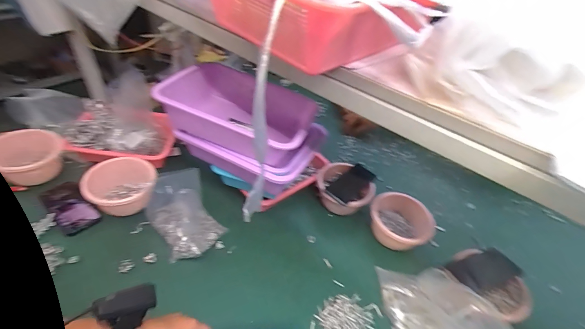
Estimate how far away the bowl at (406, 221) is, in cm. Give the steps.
Edge pixels: (370, 222), (435, 222)
Actual size ≈ 17.1 cm
Apparent size = 435 − 370 = 65 px
Focal length ≈ 300 px
Depth = focal length × actual size ÷ apparent size = 300 × 17.1 ÷ 65 = 78.9 cm
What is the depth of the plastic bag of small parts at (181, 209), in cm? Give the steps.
Edge pixels: (160, 173), (200, 256)
Actual size ≈ 21.1 cm
Apparent size = √((200 − 160)² + (256 − 173)²) = 92 px
Depth = focal length × actual size ÷ apparent size = 300 × 21.1 ÷ 92 = 68.8 cm
